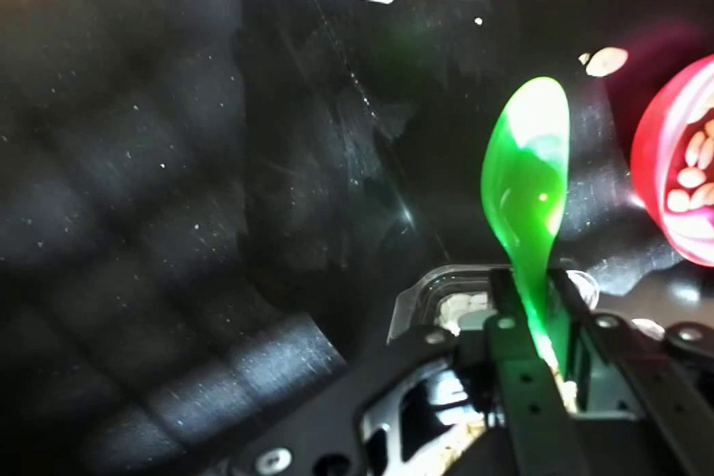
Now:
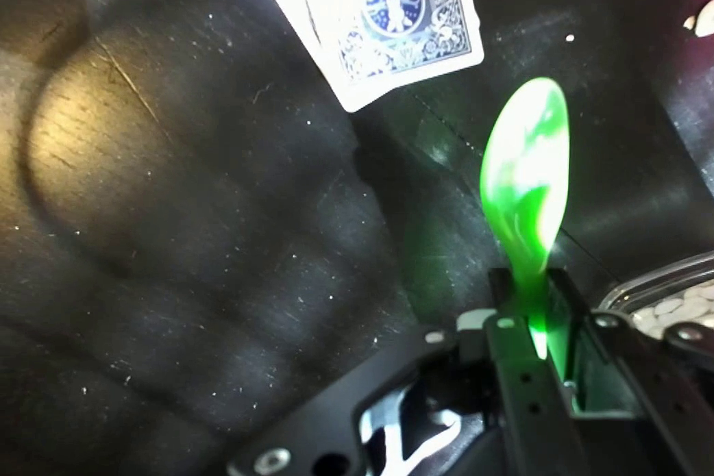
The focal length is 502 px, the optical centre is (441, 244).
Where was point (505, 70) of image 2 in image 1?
[410, 22]
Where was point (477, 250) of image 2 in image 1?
[328, 180]
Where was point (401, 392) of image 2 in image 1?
on the gripper
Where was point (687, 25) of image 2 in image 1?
[581, 60]
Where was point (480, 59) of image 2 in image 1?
[390, 0]
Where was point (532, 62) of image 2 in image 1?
[438, 27]
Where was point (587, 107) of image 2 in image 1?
[473, 92]
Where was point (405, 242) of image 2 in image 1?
[259, 142]
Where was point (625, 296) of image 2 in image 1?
[452, 276]
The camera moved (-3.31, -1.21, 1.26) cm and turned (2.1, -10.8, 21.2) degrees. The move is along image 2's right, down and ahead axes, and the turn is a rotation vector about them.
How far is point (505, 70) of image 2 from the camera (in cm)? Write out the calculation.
Same point in image 1: (410, 22)
Lens distortion: small
Without the rotation = (410, 22) rotated by (-2.1, 10.8, -21.2) degrees = (429, 53)
Shift in x = 429 - 505 = -76 px
Pixels from centre = 429 - 441 = -12 px
Depth = (focal length * move right - pixels from centre * move ahead) / shift = (502 * (-3.31) - (-12) * 1.26) / (-76) = (-1661.62 - (-15.12)) / (-76) = -1646.5 / (-76) = 21.7 cm
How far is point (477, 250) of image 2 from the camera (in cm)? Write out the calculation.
Same point in image 1: (328, 180)
Lens distortion: small
Without the rotation = (328, 180) rotated by (-2.1, 10.8, -21.2) degrees = (411, 227)
Shift in x = 411 - 477 = -66 px
Pixels from centre = 411 - 441 = -30 px
Depth = (focal length * move right - pixels from centre * move ahead) / shift = (502 * (-3.31) - (-30) * 1.26) / (-66) = (-1661.62 - (-37.8)) / (-66) = -1623.82 / (-66) = 24.6 cm
